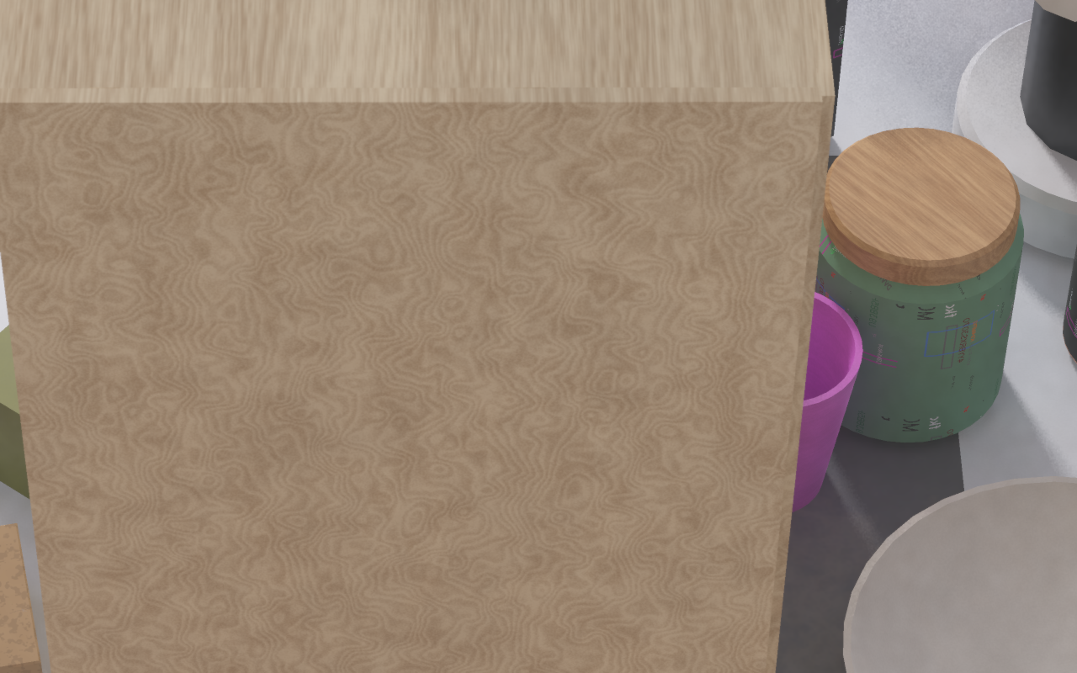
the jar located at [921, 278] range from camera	1.6 m
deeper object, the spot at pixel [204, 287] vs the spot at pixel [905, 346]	the spot at pixel [905, 346]
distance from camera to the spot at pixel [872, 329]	1.6 m
